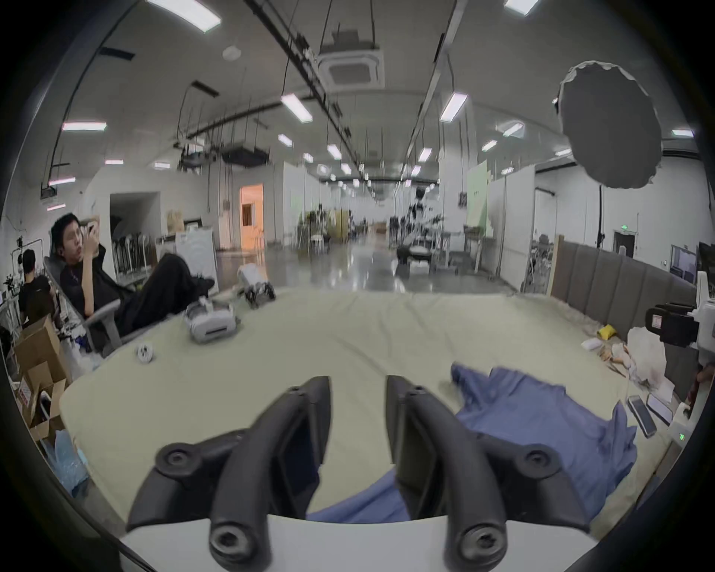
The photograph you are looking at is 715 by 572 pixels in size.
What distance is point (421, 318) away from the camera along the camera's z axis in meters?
0.78

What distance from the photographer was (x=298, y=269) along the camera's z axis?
4.02 m

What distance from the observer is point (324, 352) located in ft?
1.85

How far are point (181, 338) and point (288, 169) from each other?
7.32 metres

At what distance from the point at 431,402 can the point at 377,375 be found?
1.410 feet

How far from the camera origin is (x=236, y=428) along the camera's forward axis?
290mm

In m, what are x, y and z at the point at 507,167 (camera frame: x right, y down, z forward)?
(5.169, -4.135, 5.330)

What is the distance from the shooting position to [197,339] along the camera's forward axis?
0.53 meters

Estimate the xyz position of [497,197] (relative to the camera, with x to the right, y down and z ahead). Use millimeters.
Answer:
(2513, -1597, 3056)

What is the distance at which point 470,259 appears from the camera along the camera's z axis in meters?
4.47

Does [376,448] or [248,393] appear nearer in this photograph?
[376,448]

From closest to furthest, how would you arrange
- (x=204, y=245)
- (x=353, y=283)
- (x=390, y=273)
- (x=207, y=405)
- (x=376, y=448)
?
(x=376, y=448) < (x=207, y=405) < (x=204, y=245) < (x=353, y=283) < (x=390, y=273)

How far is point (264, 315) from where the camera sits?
2.554ft

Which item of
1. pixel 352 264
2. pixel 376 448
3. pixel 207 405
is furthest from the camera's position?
pixel 352 264

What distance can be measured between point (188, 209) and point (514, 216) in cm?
864.1

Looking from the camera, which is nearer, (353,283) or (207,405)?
(207,405)

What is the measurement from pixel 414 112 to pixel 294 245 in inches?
230.02

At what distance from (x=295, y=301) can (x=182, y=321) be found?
520 millimetres

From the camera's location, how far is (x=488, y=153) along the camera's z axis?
5358 mm

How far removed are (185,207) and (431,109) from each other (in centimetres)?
836.0

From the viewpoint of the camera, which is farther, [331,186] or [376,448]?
[331,186]

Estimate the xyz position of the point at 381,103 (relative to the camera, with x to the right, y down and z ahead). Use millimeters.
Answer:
(699, -5511, 4775)

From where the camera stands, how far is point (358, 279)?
3311 millimetres
